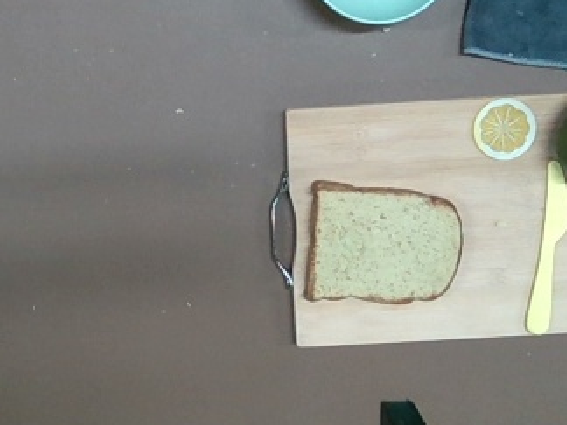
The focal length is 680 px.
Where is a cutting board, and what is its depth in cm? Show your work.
Position in the image: (385, 146)
Edges: (296, 227), (541, 214)
Size in the image = √((541 - 296)² + (227 - 214)²) = 245 px
Physical size ≈ 23.5 cm
Depth = focal length × physical size / size in the image = 680 × 23.5 / 245 = 65.2 cm
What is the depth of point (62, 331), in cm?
68.5
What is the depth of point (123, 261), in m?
0.672
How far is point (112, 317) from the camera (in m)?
0.681
